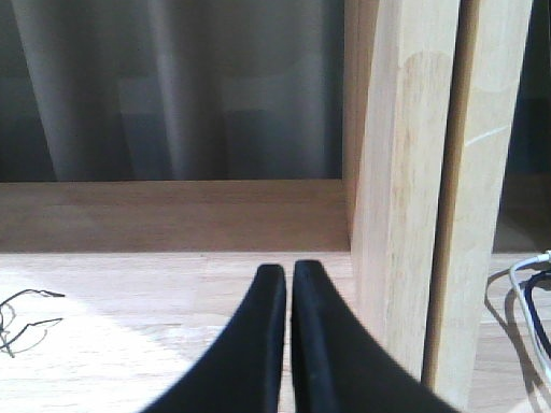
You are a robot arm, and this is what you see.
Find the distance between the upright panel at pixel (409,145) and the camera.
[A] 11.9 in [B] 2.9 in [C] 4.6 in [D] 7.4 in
[D] 7.4 in
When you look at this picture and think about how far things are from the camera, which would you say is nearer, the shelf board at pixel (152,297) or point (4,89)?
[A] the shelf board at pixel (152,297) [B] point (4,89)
[A] the shelf board at pixel (152,297)
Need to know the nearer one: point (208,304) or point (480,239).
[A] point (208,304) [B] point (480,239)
[B] point (480,239)
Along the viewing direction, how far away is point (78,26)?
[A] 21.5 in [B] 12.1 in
[A] 21.5 in
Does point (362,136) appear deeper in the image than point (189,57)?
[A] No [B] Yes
[A] No
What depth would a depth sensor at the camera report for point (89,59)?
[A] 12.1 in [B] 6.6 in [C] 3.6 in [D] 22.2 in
[D] 22.2 in
